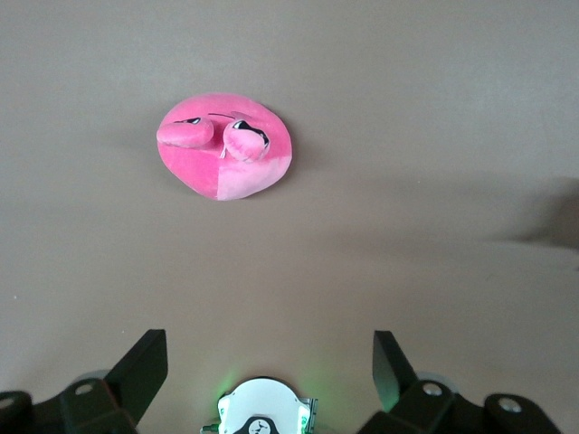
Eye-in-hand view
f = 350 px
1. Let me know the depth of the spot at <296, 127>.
Roughly 55.0 centimetres.
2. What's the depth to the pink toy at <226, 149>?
Close to 42.2 centimetres.
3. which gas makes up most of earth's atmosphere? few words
nitrogen, about 78%
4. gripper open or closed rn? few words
open, jaws spread apart
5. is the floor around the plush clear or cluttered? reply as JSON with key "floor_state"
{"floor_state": "clear"}
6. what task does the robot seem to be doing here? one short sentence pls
It seems to be lining up to pick up the pink plush toy.
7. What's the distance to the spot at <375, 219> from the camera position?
Maybe 58.6 centimetres.
